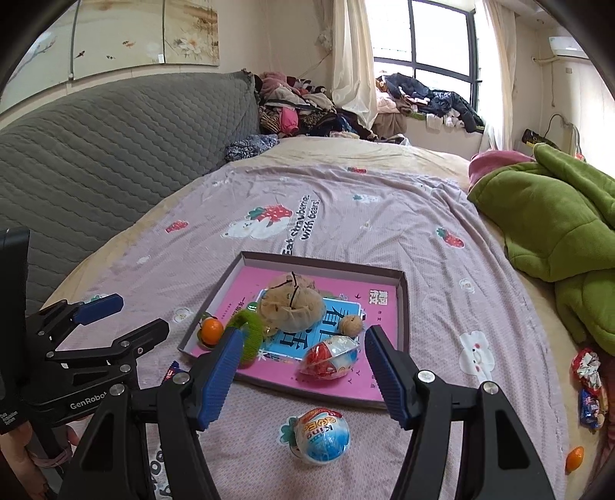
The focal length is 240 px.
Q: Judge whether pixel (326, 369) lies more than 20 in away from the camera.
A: No.
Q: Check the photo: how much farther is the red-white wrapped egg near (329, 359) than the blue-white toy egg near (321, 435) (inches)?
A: 3
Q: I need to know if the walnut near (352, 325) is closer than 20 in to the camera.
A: Yes.
